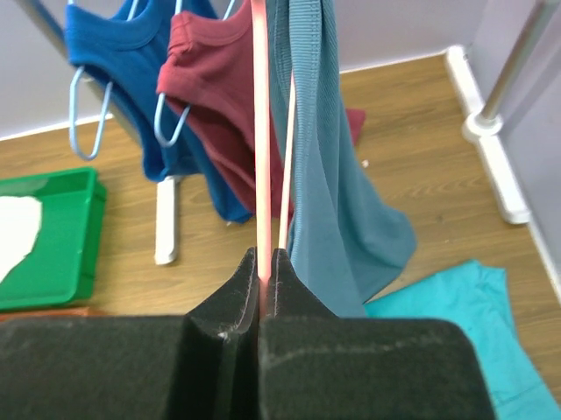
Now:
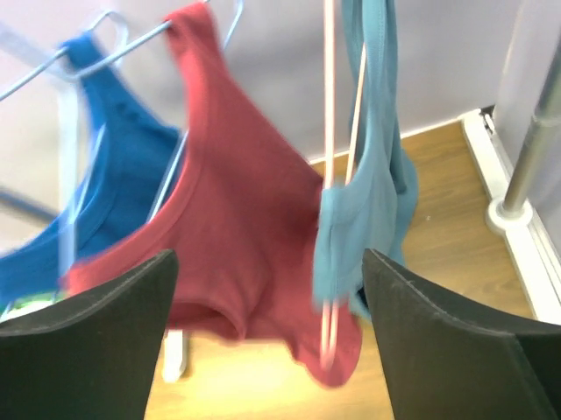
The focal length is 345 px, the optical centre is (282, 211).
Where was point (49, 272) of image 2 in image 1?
[118, 53]
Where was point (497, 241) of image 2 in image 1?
[470, 149]
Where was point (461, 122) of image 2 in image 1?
[444, 55]
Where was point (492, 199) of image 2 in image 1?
[469, 113]
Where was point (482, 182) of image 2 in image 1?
[459, 102]
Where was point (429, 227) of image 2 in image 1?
[415, 136]
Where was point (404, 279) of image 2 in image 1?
on the gripper
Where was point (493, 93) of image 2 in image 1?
[473, 30]
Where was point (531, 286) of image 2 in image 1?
[498, 179]
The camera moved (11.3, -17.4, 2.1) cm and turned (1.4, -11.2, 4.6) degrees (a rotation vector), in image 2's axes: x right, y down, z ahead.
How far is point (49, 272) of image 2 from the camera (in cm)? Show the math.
Match in image 1: (118, 53)
Lens distortion: small
With the camera's turn undone = (118, 53) rotated by (-1.4, 11.2, -4.6) degrees = (185, 84)
Parallax in y = 84 − 272 = -188 px
Pixels from centre = 84 − 211 = -127 px
Depth = (focal length × move down − pixels from centre × move ahead) ÷ parallax = (345 × (-17.4) − (-127) × 2.1) ÷ (-188) = (-6003 − (-266.7)) ÷ (-188) = -5736.3 ÷ (-188) = 30.5 cm
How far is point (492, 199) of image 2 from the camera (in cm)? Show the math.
Match in image 1: (469, 113)
Lens distortion: small
With the camera's turn undone = (469, 113) rotated by (-1.4, 11.2, -4.6) degrees = (556, 90)
Parallax in y = 90 − 199 = -109 px
Pixels from centre = 90 − 211 = -121 px
Depth = (focal length × move down − pixels from centre × move ahead) ÷ parallax = (345 × (-17.4) − (-121) × 2.1) ÷ (-109) = (-6003 − (-254.1)) ÷ (-109) = -5748.9 ÷ (-109) = 52.7 cm
